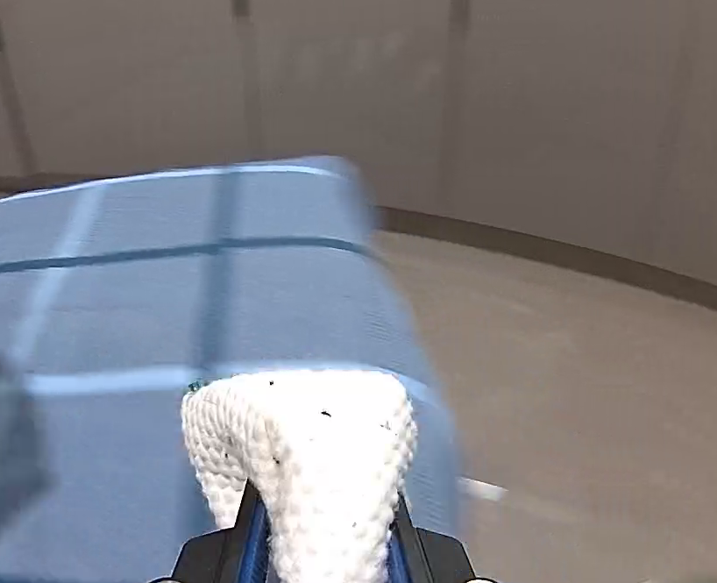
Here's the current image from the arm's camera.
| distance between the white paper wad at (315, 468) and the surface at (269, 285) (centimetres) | 20.0 |
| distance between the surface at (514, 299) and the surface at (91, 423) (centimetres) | 97.8 |
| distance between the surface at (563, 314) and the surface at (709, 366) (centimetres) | 34.1 |
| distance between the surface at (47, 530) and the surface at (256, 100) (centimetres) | 109.8 |
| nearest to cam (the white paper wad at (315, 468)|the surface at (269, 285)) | white paper wad at (315, 468) |
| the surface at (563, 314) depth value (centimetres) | 105.3 |
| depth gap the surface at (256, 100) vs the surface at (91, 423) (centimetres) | 92.0 |
